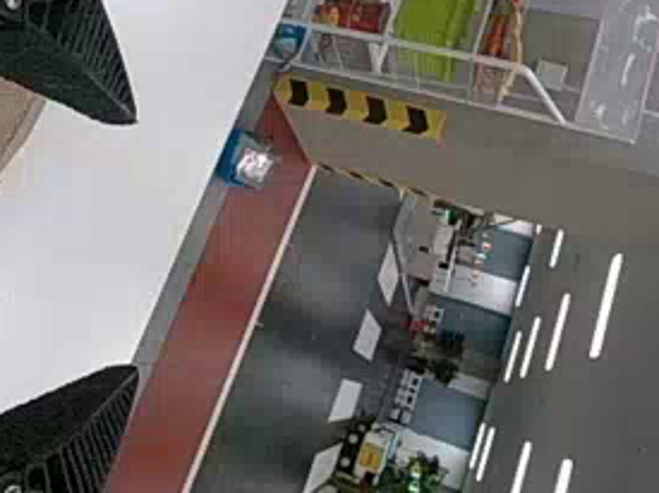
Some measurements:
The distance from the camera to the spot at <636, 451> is 3.97 m.
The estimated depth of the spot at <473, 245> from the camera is 11.44 m.
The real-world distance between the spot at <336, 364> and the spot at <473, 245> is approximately 6.47 m.
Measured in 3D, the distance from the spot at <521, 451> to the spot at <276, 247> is 6.86 m.
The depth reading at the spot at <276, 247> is 3.08 m.
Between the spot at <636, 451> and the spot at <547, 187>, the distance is 2.84 m.
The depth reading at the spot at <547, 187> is 2.34 m.
